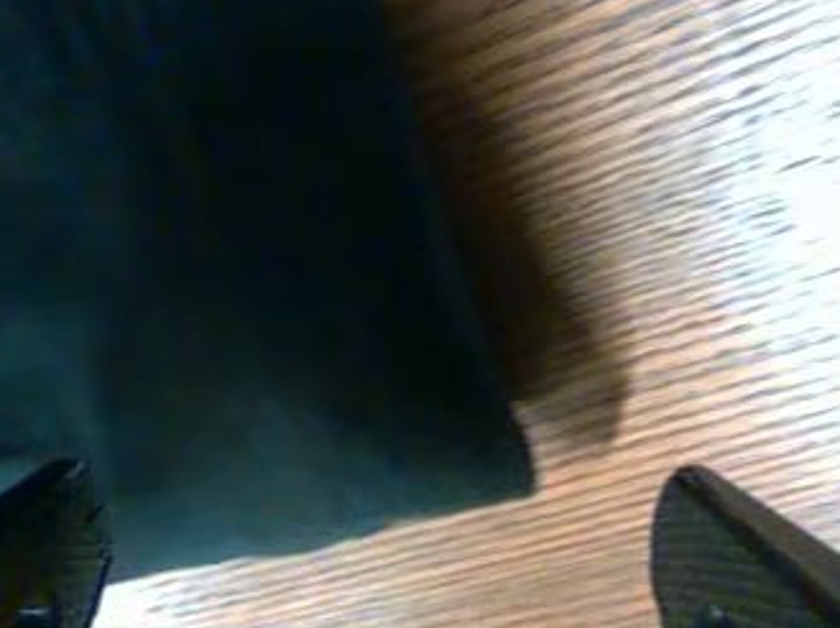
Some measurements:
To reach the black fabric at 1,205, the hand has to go left.
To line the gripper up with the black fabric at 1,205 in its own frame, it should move 0.043 metres left and 0.031 metres up.
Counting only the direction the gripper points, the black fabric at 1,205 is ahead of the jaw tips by 0.015 metres.
